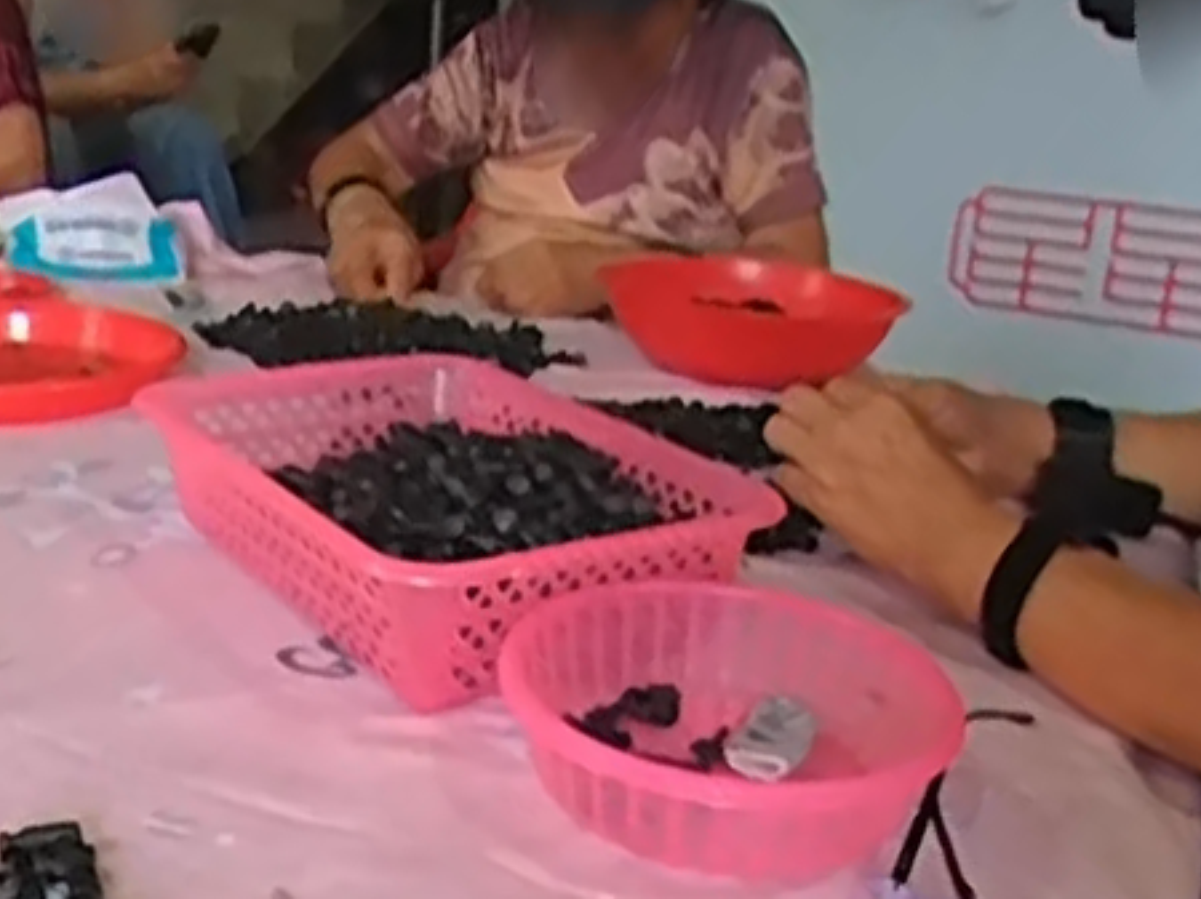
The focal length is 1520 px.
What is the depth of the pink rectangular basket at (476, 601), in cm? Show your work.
Edge pixels: (134, 402), (781, 516)
Physical size ≈ 33.2 cm
Size in pixels = sqrt((781 - 134)^2 + (516 - 402)^2) = 657 px
Distance from the camera = focal length * physical size / size in pixels = 1520 * 33.2 / 657 = 76.8 cm
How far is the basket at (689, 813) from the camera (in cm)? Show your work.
Edge pixels: (499, 666), (965, 738)
Physical size ≈ 18.5 cm
Size in pixels = sqrt((965 - 499)^2 + (738 - 666)^2) = 472 px
Distance from the camera = focal length * physical size / size in pixels = 1520 * 18.5 / 472 = 59.6 cm
